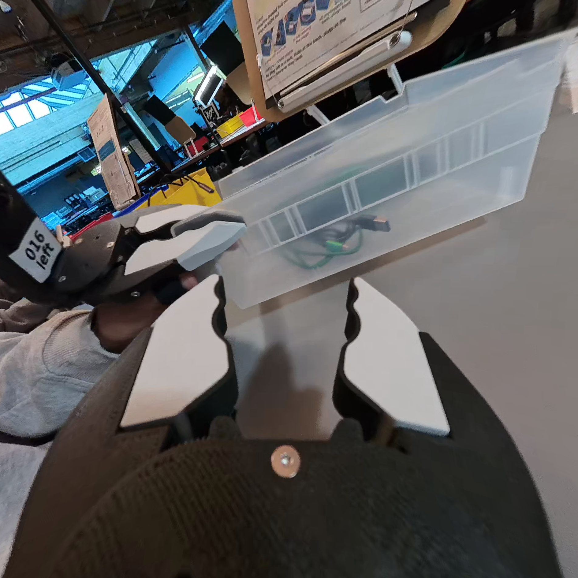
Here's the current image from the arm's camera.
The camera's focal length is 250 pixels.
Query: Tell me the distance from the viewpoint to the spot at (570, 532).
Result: The depth is 3.9 inches.
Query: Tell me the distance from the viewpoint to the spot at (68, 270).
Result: The depth is 7.3 inches.
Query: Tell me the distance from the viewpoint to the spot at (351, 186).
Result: The depth is 7.2 inches.
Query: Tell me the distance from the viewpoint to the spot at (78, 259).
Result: The depth is 7.5 inches.
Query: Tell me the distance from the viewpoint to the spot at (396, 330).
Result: The depth is 3.6 inches.
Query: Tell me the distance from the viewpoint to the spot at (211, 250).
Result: The depth is 7.2 inches.
